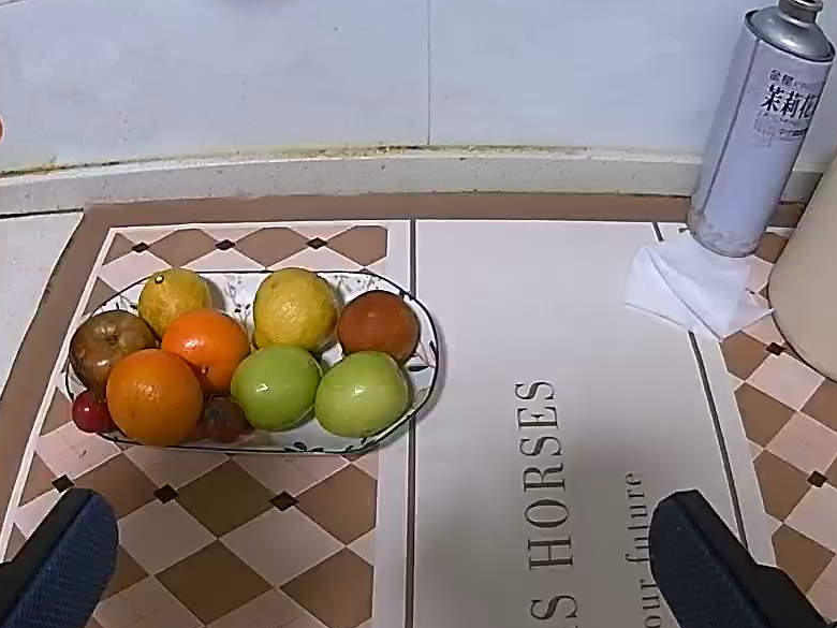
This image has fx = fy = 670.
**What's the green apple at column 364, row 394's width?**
The breadth of the green apple at column 364, row 394 is about 6.1 cm.

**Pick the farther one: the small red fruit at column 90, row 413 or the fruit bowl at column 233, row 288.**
Of the small red fruit at column 90, row 413 and the fruit bowl at column 233, row 288, the one sitting further away is the fruit bowl.

